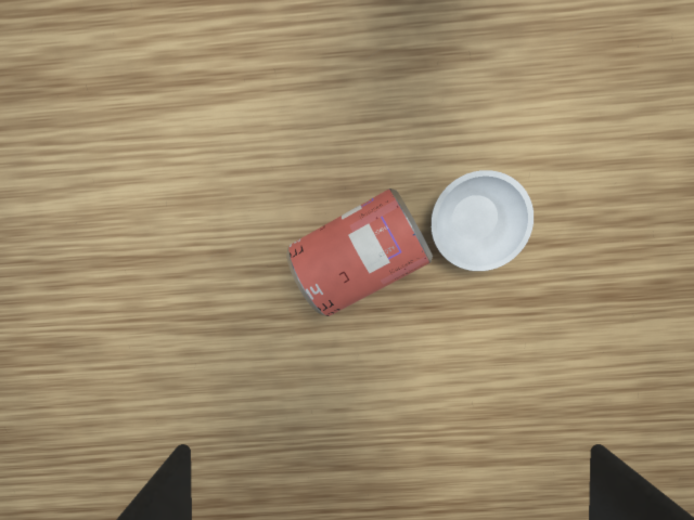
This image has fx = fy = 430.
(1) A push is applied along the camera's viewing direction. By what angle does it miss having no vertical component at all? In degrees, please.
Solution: roughly 76 degrees
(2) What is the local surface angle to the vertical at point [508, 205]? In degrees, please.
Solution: roughly 41 degrees
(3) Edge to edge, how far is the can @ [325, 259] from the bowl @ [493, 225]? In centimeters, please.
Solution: roughly 0.8 centimetres
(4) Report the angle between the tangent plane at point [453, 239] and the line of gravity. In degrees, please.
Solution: roughly 42 degrees
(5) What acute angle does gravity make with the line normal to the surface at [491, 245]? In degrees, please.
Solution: roughly 48 degrees
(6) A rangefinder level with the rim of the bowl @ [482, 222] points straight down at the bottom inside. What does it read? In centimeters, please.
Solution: roughly 2.5 centimetres
